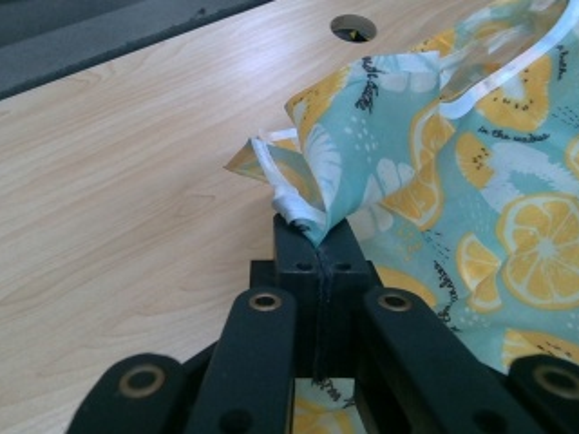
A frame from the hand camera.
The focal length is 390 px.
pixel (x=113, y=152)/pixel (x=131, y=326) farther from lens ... pixel (x=113, y=152)
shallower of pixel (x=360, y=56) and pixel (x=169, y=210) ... pixel (x=169, y=210)
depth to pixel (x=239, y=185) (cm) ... 30.0
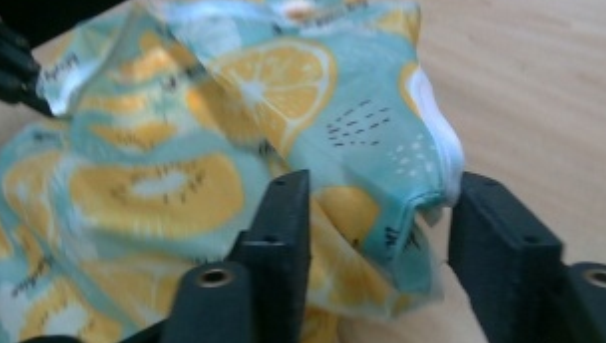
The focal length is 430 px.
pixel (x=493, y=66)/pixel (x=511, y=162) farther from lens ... pixel (x=493, y=66)
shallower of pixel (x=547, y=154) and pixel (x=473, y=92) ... pixel (x=547, y=154)
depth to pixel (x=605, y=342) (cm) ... 5.0
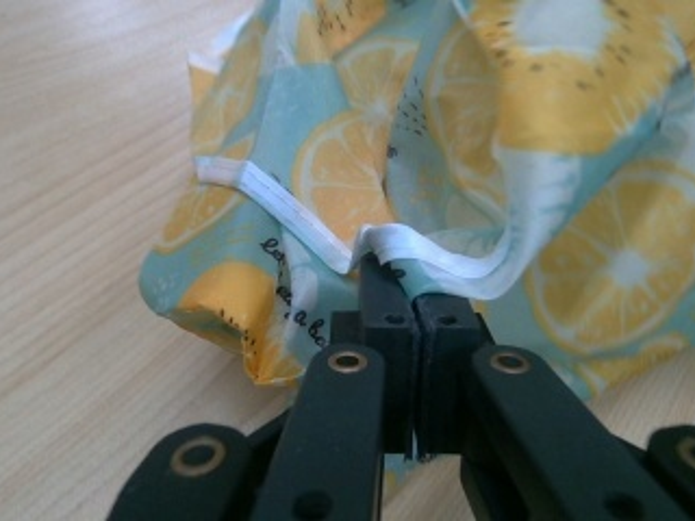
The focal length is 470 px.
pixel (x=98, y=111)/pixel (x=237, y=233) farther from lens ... pixel (x=98, y=111)
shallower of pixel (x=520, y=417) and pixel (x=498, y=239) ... pixel (x=520, y=417)
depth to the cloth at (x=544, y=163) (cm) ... 11.1
